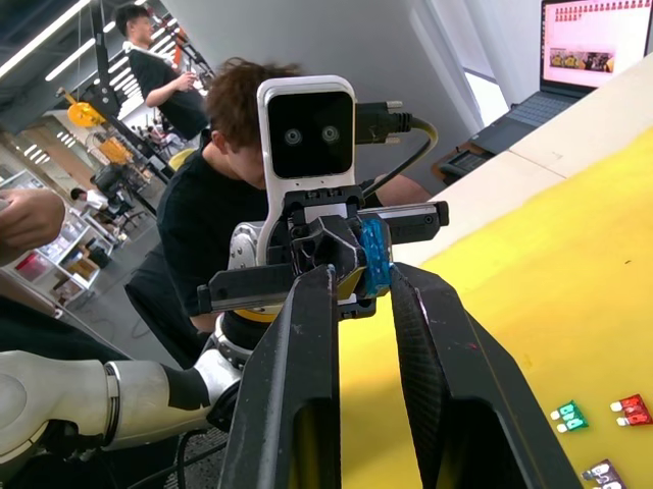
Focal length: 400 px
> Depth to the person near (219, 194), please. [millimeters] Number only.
872
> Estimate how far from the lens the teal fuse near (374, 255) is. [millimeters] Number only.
106
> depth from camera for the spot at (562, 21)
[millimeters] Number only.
1014
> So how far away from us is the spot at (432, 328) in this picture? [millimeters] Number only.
68
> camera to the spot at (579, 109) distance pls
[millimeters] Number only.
607
